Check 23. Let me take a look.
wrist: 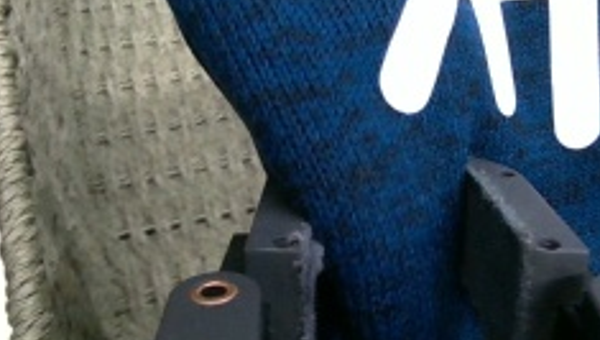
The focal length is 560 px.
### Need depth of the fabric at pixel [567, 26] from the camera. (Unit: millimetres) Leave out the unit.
109

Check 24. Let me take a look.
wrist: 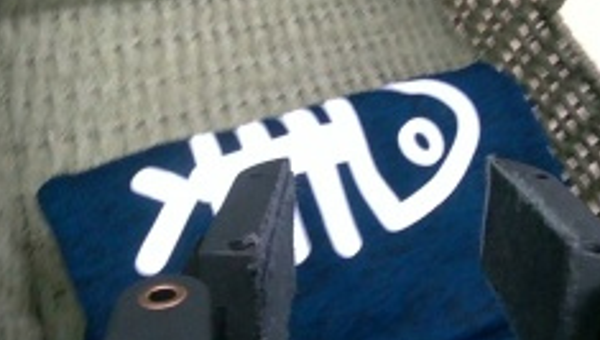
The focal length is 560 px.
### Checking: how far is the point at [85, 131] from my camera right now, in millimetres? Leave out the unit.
274

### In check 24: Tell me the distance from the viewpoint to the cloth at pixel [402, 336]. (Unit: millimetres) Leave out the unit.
191

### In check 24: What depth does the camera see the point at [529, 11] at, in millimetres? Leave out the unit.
270

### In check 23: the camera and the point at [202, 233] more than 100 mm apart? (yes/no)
Yes

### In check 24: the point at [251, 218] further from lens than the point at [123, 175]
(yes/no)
No

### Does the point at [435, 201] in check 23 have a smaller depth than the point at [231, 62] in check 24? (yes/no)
Yes

